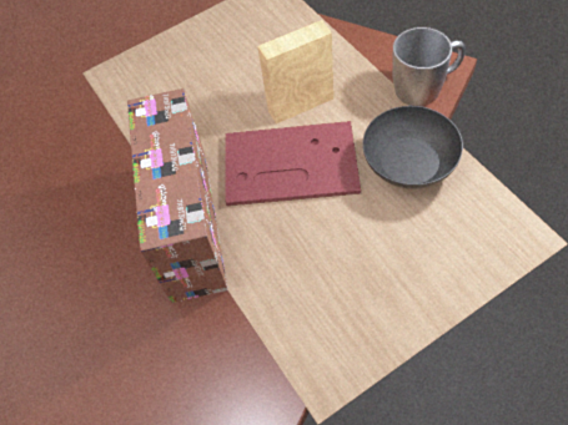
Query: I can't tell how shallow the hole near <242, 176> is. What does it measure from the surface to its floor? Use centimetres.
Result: Around 0.4cm.
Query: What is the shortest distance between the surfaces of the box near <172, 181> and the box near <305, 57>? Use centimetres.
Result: Around 11.0cm.
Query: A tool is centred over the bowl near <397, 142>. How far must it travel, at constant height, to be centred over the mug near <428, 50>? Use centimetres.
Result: Around 13.1cm.
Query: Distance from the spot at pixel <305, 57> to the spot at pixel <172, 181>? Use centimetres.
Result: Around 25.6cm.
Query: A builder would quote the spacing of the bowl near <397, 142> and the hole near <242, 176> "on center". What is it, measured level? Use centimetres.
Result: Around 22.4cm.
